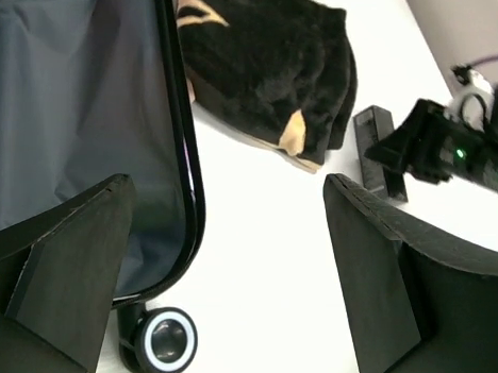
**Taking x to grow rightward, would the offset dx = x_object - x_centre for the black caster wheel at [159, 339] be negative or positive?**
negative

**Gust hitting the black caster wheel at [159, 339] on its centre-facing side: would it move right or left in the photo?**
left

